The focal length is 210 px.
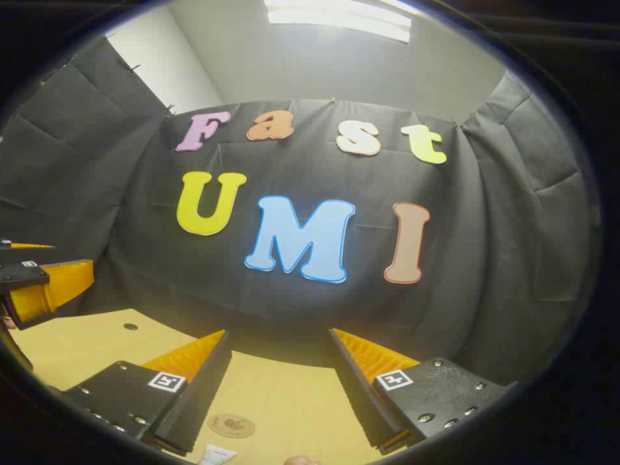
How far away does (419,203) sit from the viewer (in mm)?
702

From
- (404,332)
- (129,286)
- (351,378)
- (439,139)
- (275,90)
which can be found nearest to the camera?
(351,378)

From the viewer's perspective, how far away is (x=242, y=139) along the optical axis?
2.844ft

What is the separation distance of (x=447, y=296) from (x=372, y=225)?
1.312ft

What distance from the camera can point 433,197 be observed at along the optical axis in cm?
70.5

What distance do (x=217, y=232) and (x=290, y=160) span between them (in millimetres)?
442

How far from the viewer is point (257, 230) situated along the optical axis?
0.74 metres

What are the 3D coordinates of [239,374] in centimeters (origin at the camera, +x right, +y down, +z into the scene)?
(-18.7, 47.4, 44.6)

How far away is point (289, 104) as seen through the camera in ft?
3.02

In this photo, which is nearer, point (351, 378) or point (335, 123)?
point (351, 378)

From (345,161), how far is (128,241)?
43.25 inches

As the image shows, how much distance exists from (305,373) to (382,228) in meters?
0.60

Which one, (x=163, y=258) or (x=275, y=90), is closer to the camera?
(x=163, y=258)

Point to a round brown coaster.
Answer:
(231,424)

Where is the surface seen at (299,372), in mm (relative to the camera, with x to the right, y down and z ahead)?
(-14, 514, 533)

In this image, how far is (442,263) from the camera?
2.034 ft

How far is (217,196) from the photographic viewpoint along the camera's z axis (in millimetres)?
793

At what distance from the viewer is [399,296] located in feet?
2.00
